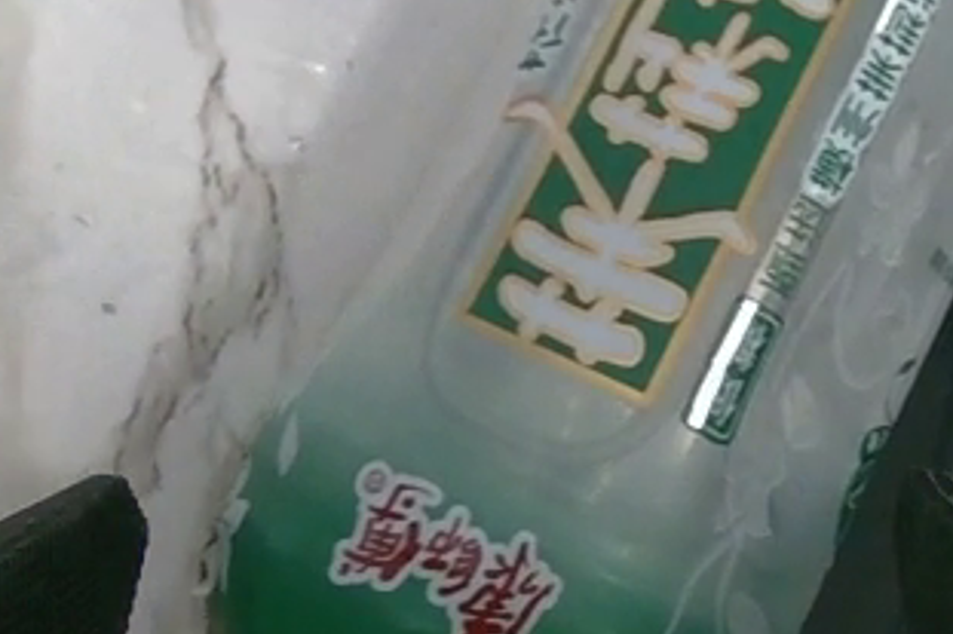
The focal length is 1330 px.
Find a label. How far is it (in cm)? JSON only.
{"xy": [669, 124], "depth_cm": 13.1}
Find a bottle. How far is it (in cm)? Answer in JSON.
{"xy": [534, 522], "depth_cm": 12.2}
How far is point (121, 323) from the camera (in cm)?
16.5
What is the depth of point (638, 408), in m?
0.125
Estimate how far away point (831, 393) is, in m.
0.136
